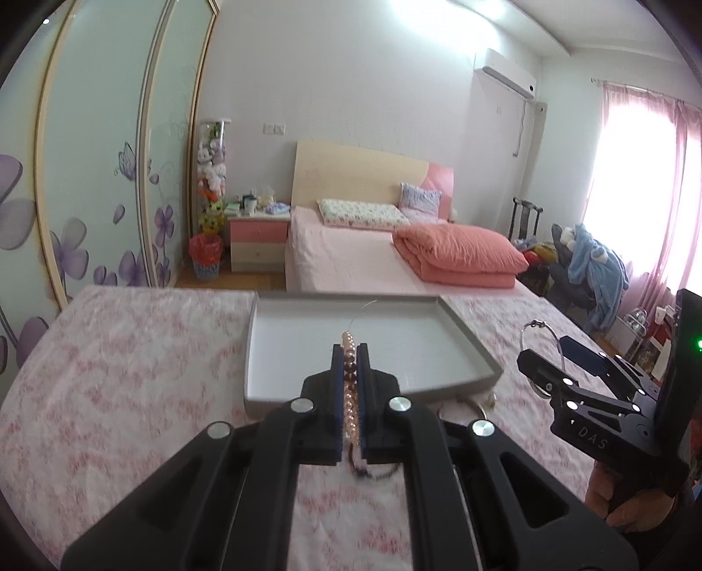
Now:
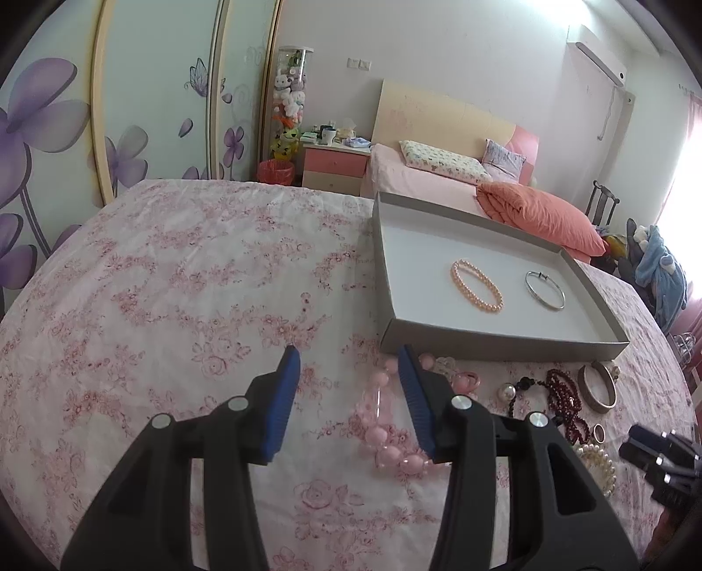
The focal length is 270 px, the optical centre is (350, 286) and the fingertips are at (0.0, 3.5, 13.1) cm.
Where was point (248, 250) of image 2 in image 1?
[166, 353]
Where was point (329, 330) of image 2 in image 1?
[217, 406]
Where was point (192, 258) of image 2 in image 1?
[131, 361]
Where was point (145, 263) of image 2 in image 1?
[101, 366]
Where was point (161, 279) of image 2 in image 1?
[114, 377]
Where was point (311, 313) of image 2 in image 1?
[206, 396]
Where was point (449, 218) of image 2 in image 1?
[323, 301]
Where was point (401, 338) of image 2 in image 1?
[259, 409]
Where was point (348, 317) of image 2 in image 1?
[229, 397]
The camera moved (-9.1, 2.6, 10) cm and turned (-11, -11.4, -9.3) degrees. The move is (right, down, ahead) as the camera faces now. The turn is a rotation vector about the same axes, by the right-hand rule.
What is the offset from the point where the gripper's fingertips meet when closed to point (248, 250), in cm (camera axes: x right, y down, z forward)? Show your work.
Match in image 1: (166, 353)
Lens distortion: too large to triangulate
Depth by eye ~ 24.2 cm
Right of the camera ~ -9.6 cm
Down from the camera ~ -3.4 cm
From the fingertips = (right, down, depth) - fingertips = (-9.6, -3.4, 24.2) - (0.0, 3.5, 13.1) = (-9.6, -6.9, 11.1) cm
Between the fingers? no
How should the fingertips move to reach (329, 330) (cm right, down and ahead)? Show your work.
Match in image 1: (217, 406)
Lens distortion: too large to triangulate
Depth by eye ~ 19.0 cm
Right of the camera = (x - centre x) * depth / focal length = (329 - 350) * 19.0 / 270 = -1.5 cm
Down from the camera = (y - centre y) * depth / focal length = (330 - 286) * 19.0 / 270 = 3.1 cm
From the fingertips = (right, down, depth) - fingertips = (-1.5, 3.1, 19.0) - (0.0, 3.5, 13.1) = (-1.5, -0.4, 5.9) cm
Between the fingers? no
